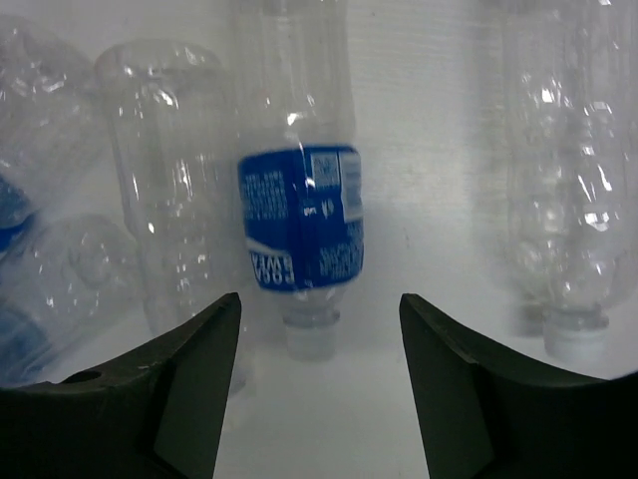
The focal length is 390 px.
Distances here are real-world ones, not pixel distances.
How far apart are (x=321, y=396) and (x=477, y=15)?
10.11 inches

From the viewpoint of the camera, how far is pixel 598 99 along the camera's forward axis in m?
0.23

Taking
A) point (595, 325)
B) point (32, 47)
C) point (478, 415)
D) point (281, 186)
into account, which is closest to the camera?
point (478, 415)

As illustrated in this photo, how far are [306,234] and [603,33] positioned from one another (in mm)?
211

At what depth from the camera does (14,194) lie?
248 mm

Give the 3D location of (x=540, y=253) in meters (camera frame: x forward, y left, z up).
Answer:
(0.246, -0.137, -0.007)

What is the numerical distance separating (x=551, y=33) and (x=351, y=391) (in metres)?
0.25

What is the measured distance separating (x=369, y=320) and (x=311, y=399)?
0.223 feet

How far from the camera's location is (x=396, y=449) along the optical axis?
0.884 feet

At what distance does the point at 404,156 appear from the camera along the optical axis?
240 mm

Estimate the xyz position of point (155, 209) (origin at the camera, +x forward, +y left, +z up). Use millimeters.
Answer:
(250, 108, 21)

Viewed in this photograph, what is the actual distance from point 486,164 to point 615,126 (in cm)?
7.9

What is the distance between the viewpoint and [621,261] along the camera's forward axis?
0.24m

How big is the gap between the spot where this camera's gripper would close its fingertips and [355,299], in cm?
10.9

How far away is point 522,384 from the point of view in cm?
6.2

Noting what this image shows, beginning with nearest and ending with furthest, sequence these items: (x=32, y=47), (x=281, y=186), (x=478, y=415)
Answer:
1. (x=478, y=415)
2. (x=281, y=186)
3. (x=32, y=47)

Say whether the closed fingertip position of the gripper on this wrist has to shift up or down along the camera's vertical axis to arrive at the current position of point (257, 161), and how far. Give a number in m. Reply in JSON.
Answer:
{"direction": "up", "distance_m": 0.062}

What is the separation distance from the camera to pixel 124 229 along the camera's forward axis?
25.2cm

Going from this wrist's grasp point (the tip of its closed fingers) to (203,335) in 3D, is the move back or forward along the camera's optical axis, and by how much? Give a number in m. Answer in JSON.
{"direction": "back", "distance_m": 0.041}

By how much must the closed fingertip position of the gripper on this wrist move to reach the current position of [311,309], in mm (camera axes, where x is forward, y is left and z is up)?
(103, 6, -20)

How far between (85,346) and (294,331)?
0.14 m

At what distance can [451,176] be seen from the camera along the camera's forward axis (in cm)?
24.1

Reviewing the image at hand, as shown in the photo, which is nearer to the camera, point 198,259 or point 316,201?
point 316,201

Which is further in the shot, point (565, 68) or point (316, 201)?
point (565, 68)

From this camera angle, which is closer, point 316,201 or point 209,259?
point 316,201

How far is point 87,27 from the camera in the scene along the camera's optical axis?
0.23m

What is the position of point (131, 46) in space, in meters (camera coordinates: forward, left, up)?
(0.235, 0.117, 0.119)
